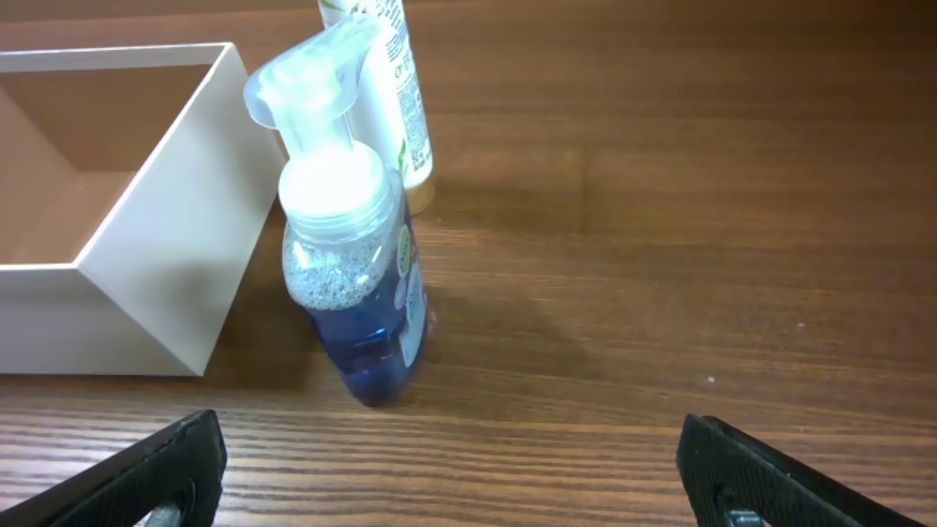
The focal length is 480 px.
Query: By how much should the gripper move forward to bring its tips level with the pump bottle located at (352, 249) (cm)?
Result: 8.7 centimeters along the approach axis.
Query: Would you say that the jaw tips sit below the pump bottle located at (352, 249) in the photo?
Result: Yes.
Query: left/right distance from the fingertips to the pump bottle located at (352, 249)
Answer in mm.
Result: Something like 41 millimeters to the left.
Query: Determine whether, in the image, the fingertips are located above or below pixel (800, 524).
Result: The fingertips appear above pixel (800, 524) in the image.
